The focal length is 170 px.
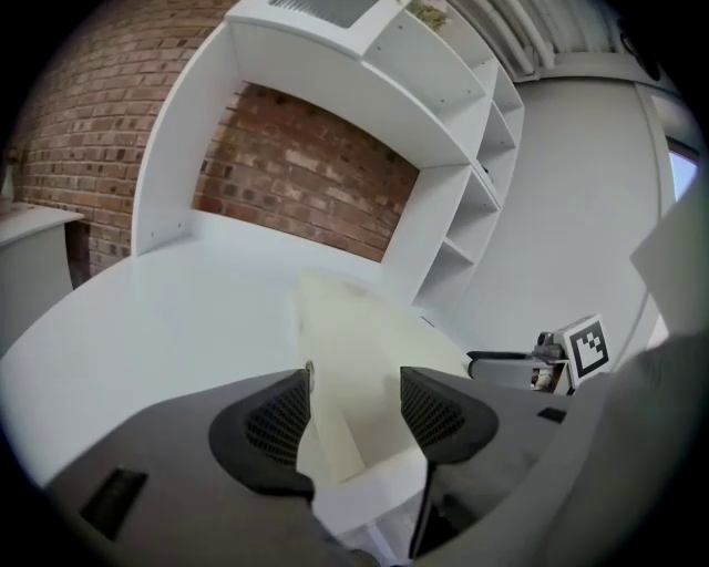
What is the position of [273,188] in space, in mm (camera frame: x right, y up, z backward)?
(-283, 325, -496)

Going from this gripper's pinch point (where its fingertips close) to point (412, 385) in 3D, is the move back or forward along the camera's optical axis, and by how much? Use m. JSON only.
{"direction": "back", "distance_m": 0.031}

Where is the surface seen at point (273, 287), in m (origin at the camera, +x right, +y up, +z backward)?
(-0.178, -0.009, -0.340)

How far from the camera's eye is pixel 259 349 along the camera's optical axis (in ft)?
0.630

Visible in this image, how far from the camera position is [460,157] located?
1.271ft

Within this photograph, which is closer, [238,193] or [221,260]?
[221,260]

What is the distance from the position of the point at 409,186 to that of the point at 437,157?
235 mm

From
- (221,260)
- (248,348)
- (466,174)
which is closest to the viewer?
(248,348)

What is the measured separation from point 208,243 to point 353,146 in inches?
23.71

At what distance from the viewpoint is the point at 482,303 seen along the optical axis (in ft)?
2.445

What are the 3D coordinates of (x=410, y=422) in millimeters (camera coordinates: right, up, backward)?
(30, -78, -75)

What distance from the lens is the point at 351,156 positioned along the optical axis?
544mm

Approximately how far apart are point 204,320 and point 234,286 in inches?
4.46

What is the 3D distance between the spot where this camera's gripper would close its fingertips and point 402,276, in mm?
489

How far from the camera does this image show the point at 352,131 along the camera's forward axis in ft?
1.636

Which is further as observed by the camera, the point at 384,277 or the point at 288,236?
the point at 384,277

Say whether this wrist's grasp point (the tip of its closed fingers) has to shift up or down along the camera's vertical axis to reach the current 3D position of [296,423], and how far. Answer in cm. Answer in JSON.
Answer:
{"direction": "down", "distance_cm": 1.9}

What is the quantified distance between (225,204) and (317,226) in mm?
339

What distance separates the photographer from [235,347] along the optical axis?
0.575 feet

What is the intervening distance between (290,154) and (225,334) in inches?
23.00

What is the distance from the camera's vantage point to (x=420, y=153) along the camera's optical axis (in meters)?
0.472

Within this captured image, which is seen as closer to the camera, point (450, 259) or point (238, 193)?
point (238, 193)

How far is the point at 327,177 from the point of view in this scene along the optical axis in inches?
21.60

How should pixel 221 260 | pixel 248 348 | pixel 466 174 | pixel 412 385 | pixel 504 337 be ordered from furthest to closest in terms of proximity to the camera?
pixel 504 337, pixel 466 174, pixel 221 260, pixel 248 348, pixel 412 385

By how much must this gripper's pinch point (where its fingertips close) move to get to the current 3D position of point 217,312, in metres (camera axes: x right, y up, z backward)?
(-0.212, 0.010, -0.095)

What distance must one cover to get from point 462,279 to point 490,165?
1.829 feet

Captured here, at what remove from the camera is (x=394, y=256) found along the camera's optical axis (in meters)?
0.622
